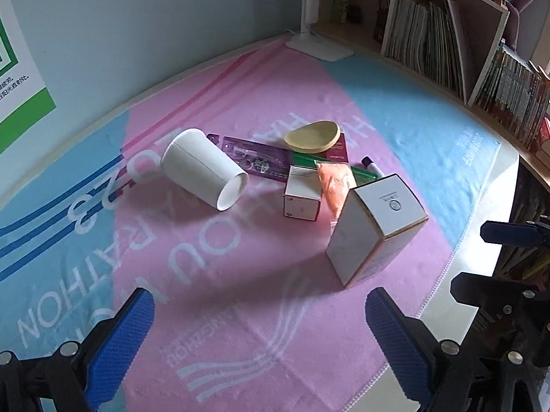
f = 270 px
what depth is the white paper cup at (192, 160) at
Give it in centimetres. Estimated at 28.2 cm.
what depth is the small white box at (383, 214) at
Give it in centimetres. Estimated at 17.4 cm.
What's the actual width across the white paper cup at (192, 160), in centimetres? 5.8 cm wide.
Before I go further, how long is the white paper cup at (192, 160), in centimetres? 10.2 cm or so.
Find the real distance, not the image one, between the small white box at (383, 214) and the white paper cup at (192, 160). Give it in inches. Looks like 8.0 in.
